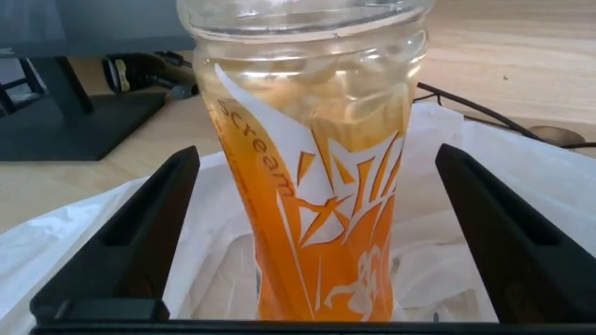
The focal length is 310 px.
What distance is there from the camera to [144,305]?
0.059 meters

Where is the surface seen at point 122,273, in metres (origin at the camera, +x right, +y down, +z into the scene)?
(-0.039, 0.023, 0.067)

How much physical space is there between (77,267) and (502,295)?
108 mm

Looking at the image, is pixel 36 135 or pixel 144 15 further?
pixel 36 135

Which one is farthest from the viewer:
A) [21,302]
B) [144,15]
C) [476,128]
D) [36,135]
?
[36,135]

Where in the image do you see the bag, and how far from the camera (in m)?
(57,240), 0.125 m

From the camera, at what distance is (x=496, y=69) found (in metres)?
0.331

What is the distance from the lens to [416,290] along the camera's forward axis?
168 millimetres

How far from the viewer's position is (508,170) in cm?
13.2

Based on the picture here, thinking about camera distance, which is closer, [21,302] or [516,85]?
[21,302]

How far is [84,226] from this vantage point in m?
0.130

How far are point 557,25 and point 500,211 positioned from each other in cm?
31.8

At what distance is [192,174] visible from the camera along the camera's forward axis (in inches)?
4.49

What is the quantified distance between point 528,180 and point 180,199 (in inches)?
5.36

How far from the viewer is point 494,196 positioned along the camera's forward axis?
9.2 cm

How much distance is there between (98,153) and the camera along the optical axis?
35.1 centimetres

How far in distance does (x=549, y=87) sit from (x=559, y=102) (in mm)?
21

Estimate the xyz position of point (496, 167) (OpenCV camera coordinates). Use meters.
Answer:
(0.089, 0.000, 0.136)
